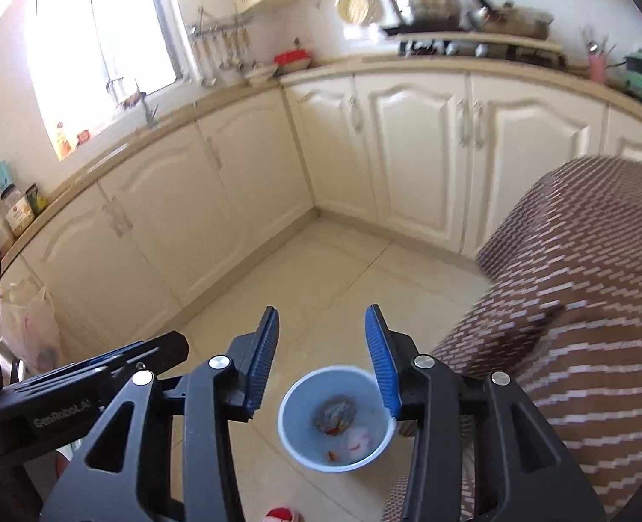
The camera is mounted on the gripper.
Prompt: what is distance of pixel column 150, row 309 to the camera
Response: 93.1 centimeters, roughly.

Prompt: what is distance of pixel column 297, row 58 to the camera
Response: 129.6 centimeters, roughly.

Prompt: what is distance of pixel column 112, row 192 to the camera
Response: 67.5 centimeters, roughly.

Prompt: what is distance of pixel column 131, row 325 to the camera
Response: 87.8 centimeters, roughly.

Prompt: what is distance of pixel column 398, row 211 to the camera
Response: 103.1 centimeters, roughly.

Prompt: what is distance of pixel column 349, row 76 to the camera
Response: 74.5 centimeters, roughly.

